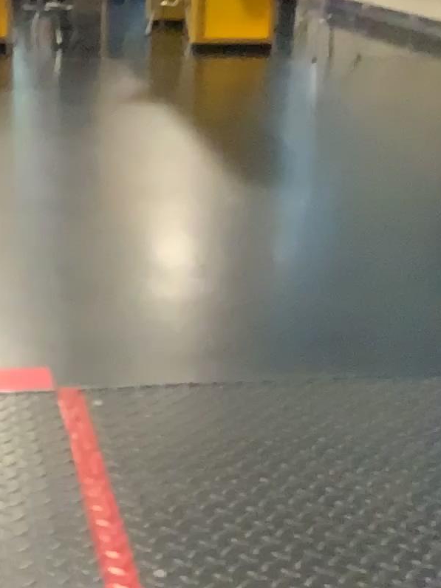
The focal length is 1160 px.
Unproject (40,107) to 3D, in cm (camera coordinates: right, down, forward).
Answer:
(-71, -73, 461)

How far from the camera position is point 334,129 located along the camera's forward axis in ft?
14.4

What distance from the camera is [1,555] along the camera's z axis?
148 cm

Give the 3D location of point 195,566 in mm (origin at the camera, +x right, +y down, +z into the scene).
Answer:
(-32, 352, 1484)

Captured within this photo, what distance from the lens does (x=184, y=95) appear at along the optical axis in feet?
16.2

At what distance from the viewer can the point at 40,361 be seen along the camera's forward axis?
83.4 inches

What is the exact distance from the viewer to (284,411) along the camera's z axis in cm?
198

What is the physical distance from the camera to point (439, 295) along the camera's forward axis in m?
2.61

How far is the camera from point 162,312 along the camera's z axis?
242 centimetres

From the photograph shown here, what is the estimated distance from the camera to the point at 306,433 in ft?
6.22

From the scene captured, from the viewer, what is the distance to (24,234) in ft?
9.61
